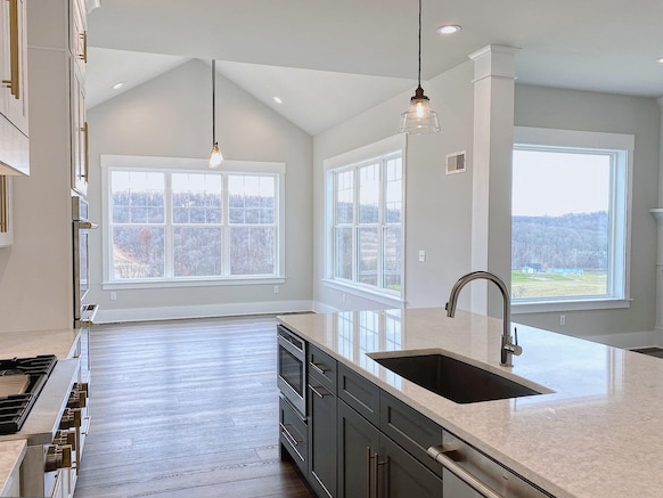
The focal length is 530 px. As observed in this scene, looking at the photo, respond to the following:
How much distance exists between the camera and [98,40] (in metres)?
4.21

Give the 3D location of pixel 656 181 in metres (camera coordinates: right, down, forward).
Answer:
(3.75, -0.77, 6.17)

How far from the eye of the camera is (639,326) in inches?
243

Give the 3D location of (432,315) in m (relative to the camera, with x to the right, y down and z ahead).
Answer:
(0.60, 0.40, 3.18)

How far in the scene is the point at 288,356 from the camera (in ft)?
9.68

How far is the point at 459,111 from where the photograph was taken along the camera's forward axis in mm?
4879

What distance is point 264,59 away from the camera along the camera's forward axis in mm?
4778

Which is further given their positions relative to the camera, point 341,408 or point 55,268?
point 55,268

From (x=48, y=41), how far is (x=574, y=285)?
18.1 feet

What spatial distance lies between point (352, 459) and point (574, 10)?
10.8 ft

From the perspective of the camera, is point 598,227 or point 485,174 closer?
point 485,174

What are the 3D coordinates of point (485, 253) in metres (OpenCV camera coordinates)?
(1.30, 0.04, 4.50)

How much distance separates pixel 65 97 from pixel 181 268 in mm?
5744

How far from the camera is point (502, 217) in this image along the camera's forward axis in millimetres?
4499

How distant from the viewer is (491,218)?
4467 millimetres

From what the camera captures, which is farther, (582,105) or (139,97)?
(139,97)

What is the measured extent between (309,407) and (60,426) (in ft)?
4.12

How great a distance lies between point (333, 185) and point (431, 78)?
10.5ft

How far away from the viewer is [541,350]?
221cm

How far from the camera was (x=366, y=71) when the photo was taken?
5086 millimetres

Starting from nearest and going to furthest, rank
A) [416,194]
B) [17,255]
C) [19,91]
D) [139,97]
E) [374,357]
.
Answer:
[19,91] → [374,357] → [17,255] → [416,194] → [139,97]

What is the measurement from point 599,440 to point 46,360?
191 centimetres

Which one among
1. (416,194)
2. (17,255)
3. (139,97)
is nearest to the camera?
(17,255)
